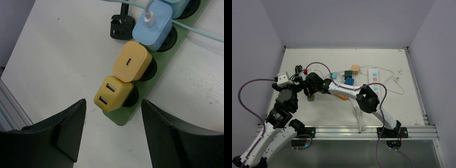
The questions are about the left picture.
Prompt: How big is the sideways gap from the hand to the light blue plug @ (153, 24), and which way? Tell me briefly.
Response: It comes to 38 mm to the right.

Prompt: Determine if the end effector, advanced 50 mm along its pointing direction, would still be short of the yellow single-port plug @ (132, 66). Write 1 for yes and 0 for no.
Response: 0

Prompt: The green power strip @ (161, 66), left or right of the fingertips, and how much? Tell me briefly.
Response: Roughly 61 mm to the right for the green power strip @ (161, 66).

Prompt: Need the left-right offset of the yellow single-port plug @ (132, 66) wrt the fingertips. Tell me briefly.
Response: Probably 20 mm to the right.

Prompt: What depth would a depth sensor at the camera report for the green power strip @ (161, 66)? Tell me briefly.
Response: Around 178 mm.

